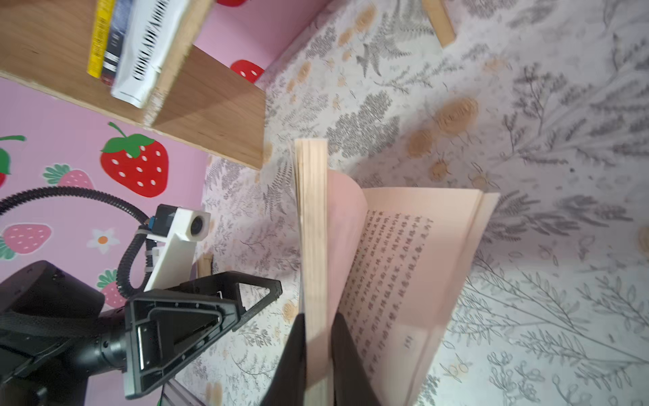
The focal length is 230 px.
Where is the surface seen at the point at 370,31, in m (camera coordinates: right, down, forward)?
(0.075, -0.238, 0.347)

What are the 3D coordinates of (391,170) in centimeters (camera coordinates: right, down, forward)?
(8.4, -3.2, 27.2)

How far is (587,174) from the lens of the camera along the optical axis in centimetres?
16.0

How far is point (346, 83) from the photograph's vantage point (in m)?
0.361

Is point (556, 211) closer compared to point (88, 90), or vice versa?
point (556, 211)

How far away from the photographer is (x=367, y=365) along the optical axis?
94mm

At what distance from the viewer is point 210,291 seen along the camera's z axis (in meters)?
0.263

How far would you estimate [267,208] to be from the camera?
1.459 ft

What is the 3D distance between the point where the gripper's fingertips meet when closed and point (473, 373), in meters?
0.169

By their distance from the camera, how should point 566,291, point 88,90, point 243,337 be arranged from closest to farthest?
point 566,291 → point 88,90 → point 243,337

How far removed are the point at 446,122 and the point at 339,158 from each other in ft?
0.474

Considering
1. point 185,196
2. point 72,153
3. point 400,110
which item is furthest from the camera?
point 185,196

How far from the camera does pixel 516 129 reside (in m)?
0.195

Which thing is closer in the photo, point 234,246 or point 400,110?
point 400,110

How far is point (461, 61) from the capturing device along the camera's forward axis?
0.787ft

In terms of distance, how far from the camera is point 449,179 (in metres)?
0.224

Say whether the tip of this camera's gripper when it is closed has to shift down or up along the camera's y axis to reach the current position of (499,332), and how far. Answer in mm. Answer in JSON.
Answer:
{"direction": "down", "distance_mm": 46}

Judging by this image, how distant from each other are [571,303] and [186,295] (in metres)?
0.279

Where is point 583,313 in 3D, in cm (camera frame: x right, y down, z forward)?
(17.2, 7.1, 14.9)

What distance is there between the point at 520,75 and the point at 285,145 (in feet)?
1.144

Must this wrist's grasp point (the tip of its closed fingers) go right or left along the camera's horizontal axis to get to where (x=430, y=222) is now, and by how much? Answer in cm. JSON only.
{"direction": "right", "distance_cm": 5.2}

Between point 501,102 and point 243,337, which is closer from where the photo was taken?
point 501,102

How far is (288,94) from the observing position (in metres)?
0.484

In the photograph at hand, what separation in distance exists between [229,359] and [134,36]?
0.491 m

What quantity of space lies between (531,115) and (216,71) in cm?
51.3

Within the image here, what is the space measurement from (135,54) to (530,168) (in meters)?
0.429

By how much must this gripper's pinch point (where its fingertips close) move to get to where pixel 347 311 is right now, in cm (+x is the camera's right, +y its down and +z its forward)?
(1.4, 0.1, 1.5)
